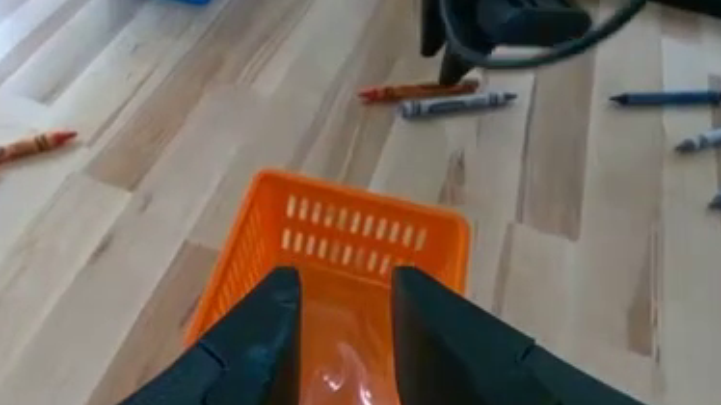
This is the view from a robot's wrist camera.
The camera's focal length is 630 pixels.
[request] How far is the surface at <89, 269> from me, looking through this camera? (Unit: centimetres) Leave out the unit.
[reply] 33
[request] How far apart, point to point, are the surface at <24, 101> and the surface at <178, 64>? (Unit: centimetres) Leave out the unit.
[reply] 11
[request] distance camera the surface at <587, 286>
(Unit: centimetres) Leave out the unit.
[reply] 38
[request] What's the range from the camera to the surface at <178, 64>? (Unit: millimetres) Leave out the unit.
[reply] 449
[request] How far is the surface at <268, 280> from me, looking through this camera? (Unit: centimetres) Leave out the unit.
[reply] 10
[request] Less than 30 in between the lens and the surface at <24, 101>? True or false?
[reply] True.
